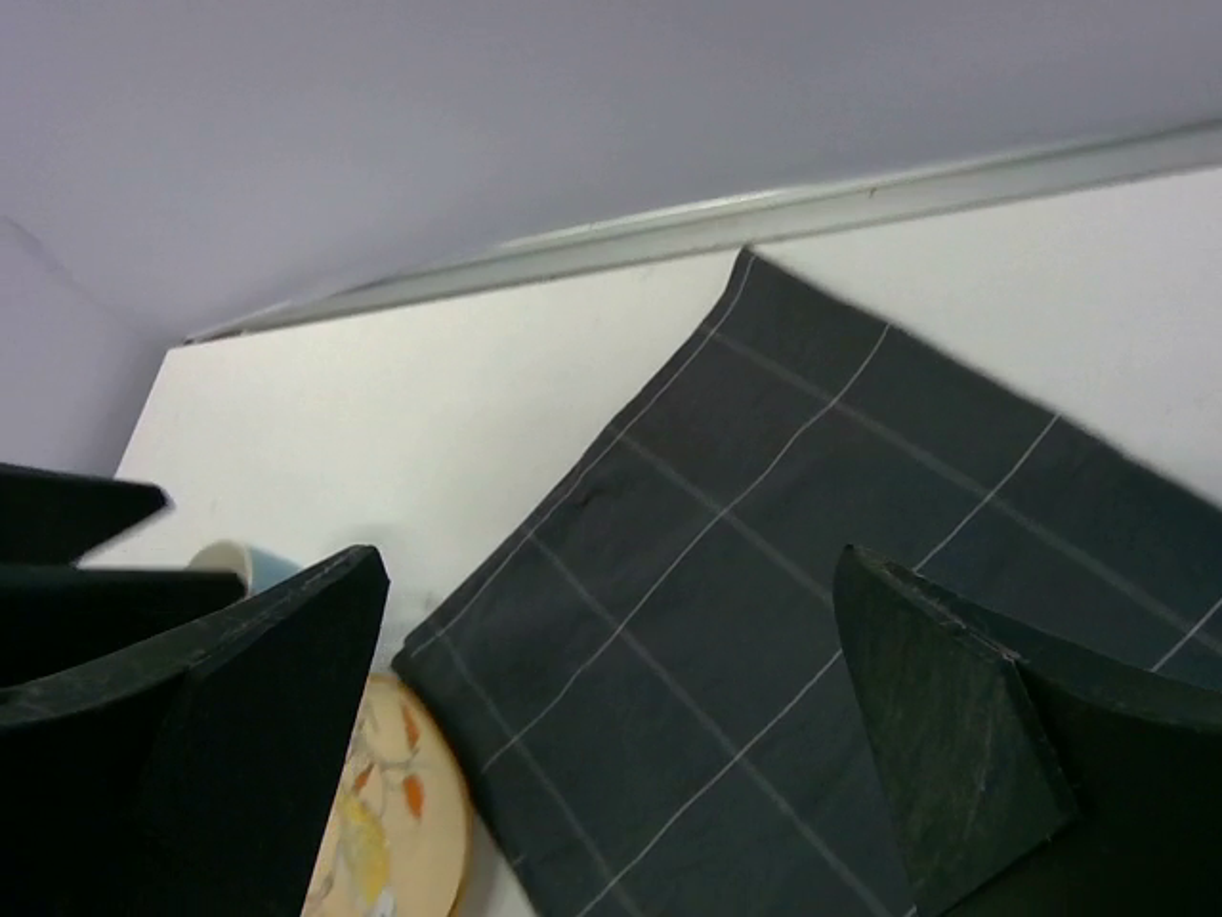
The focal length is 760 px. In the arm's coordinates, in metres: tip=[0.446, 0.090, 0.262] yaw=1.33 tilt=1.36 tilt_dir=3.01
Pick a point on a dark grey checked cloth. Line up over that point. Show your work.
Dark grey checked cloth: pixel (634, 679)
Where the gripper would land: (858, 726)
Offset right in the image ≈ -0.115 m
Offset up in the image ≈ 0.032 m
Image right, in the arm's axes = (cos(yaw), sin(yaw)) = (cos(1.33), sin(1.33)) = (0.238, 0.971)
Image up, in the arm's axes = (-sin(yaw), cos(yaw)) = (-0.971, 0.238)
Move = offset right × image right + offset up × image up = -0.115 × (0.238, 0.971) + 0.032 × (-0.971, 0.238) = (-0.058, -0.104) m
New position = tip + move = (0.446, 0.090) + (-0.058, -0.104) = (0.388, -0.014) m
Distance to move = √((-0.058)² + (-0.104)²) = 0.119 m
Lined up to begin with (within 0.02 m)? 0.119 ≥ 0.02, so no
